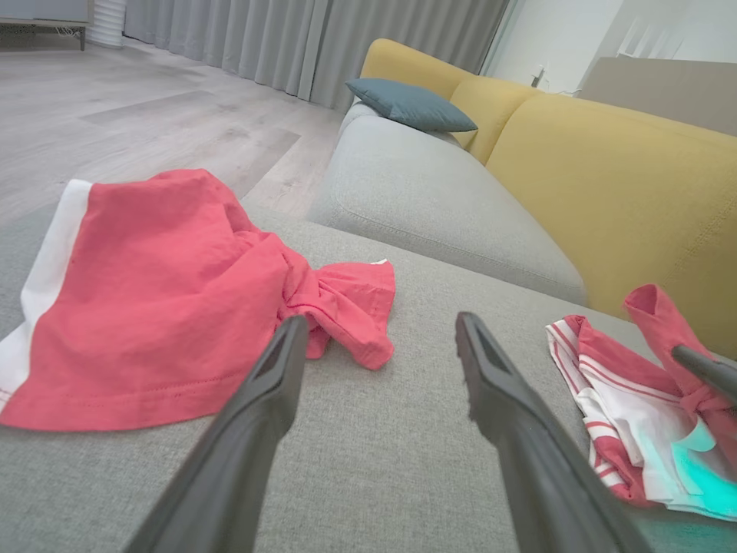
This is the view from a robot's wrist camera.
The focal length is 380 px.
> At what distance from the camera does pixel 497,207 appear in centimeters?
84.1
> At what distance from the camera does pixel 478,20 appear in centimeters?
320.4
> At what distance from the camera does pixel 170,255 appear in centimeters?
24.5
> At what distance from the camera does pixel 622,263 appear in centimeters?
71.2
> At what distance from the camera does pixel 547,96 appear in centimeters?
137.3
